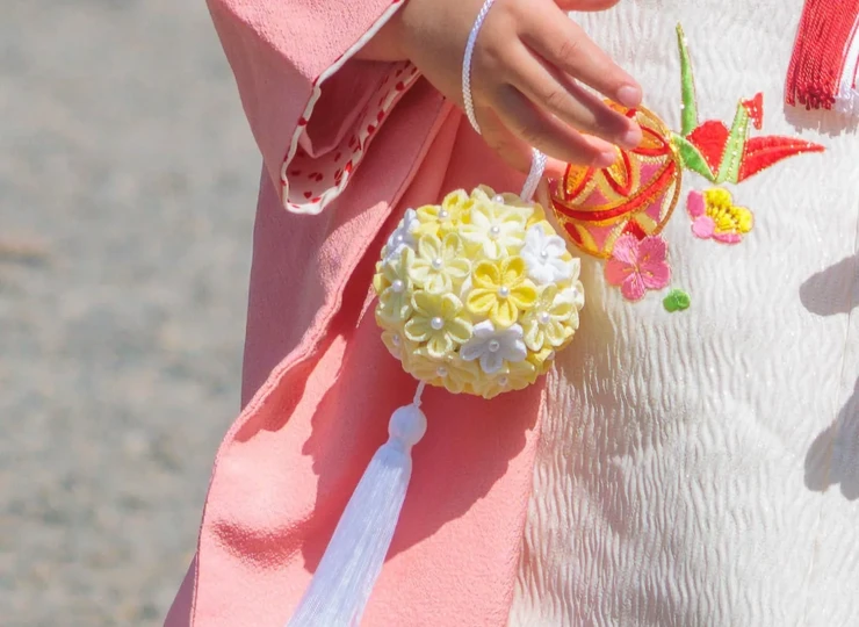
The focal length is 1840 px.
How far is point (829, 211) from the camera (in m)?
0.651
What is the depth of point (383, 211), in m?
0.694
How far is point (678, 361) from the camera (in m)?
0.652
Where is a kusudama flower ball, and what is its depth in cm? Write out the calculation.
Position in the image: (476, 294)
Edges: (374, 280), (583, 303)
Size in pixels = √((583 − 374)² + (303 − 280)²) = 210 px
Real size ≈ 7.5 cm
Distance = focal length × real size ÷ size in pixels = 1840 × 7.5 ÷ 210 = 65.7 cm
